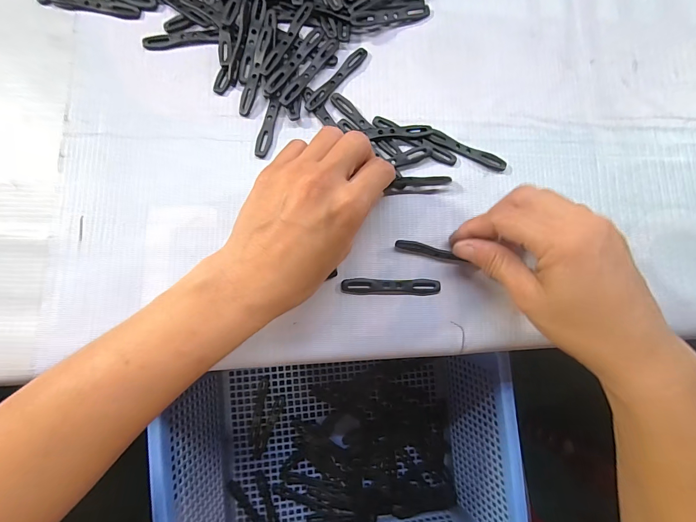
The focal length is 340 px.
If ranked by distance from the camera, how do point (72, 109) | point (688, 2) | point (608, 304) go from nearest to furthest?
point (608, 304) < point (72, 109) < point (688, 2)

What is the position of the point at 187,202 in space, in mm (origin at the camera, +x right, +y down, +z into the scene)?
(-114, -41, 242)

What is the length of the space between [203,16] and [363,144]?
0.582 ft

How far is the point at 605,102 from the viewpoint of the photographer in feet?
0.902

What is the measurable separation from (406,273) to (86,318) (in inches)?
8.67

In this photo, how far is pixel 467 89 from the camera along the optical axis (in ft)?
0.880

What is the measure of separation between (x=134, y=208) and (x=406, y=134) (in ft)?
0.661

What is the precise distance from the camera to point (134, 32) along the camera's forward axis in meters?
0.258

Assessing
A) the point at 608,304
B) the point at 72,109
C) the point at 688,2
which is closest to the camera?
the point at 608,304

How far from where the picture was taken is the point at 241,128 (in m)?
0.254

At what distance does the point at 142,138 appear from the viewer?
248 mm

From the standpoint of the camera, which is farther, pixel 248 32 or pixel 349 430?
pixel 349 430

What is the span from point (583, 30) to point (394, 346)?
0.301 metres

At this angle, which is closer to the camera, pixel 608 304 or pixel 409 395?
pixel 608 304

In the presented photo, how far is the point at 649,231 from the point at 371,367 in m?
0.280

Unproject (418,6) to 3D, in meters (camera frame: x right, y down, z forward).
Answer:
(0.056, -0.203, 0.273)

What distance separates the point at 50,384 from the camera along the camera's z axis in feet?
0.553

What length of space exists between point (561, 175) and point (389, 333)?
0.180 meters

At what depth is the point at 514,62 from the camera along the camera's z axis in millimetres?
271

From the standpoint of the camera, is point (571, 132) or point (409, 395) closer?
point (571, 132)

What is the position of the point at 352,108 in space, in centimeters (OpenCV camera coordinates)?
(0.4, -11.5, 25.8)

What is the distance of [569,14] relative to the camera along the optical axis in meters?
0.282

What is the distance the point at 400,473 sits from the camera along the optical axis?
1.265 ft
